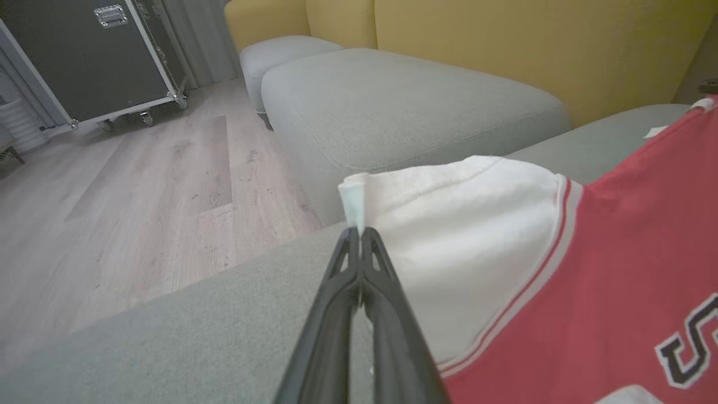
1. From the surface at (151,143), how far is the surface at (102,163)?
276 mm
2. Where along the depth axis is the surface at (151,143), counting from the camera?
1672 mm
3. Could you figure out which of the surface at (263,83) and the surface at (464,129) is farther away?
the surface at (263,83)
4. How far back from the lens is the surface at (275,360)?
191 mm
